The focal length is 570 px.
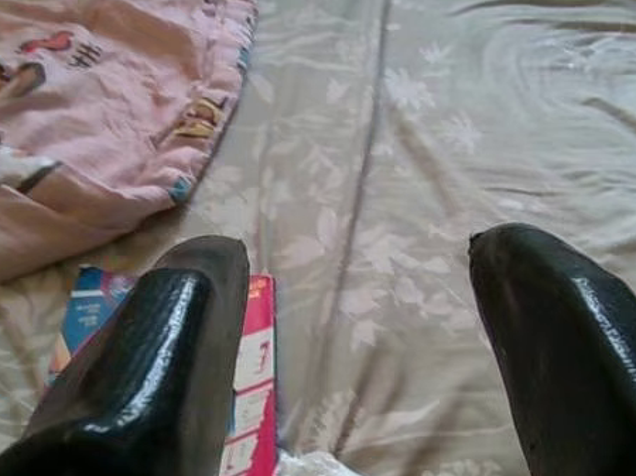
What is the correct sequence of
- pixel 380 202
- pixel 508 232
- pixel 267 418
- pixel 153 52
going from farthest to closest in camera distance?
pixel 153 52 > pixel 380 202 > pixel 267 418 > pixel 508 232

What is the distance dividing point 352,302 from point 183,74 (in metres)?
0.356

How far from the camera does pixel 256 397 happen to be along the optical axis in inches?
14.48

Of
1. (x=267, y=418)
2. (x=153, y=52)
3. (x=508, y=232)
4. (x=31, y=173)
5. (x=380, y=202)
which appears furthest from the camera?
(x=153, y=52)

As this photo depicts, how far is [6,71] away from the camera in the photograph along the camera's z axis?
0.622 meters

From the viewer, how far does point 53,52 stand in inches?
25.22

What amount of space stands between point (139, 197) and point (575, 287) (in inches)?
16.82

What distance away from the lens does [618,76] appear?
0.716m

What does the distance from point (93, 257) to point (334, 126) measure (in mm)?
278

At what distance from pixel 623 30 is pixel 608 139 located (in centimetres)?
28.4

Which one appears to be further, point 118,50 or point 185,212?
point 118,50

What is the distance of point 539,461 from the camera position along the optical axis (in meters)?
0.075

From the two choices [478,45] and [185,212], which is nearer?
[185,212]

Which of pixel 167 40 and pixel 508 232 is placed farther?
pixel 167 40

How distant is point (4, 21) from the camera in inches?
27.90

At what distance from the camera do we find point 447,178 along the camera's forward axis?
0.555 m

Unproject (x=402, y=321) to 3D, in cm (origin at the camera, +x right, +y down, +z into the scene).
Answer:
(6.3, 6.4, 42.6)

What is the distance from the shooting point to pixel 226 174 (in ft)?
1.801

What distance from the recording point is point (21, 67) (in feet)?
2.030

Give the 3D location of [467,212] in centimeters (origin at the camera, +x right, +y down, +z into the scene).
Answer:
(13.6, -2.2, 51.9)

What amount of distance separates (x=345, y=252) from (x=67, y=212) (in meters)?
0.217

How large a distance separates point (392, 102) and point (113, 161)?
0.998 feet

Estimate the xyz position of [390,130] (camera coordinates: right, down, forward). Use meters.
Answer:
(0.077, -0.112, 0.610)
